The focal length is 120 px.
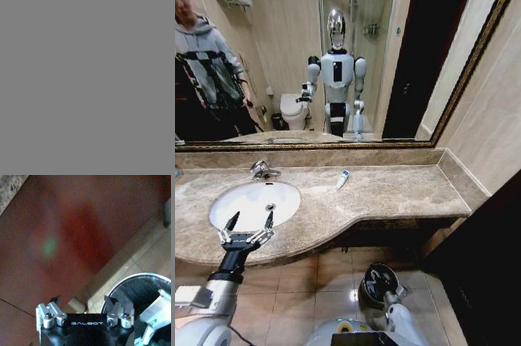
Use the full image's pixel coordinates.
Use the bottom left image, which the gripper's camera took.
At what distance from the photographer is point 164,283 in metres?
0.297

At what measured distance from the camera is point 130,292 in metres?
0.392

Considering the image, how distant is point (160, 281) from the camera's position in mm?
305

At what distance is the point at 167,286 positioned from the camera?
29.9 cm

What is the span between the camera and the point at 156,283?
0.325m

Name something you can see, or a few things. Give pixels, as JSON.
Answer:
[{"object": "dark round trash bin", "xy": [147, 292]}]

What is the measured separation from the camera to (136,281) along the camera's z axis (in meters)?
0.355
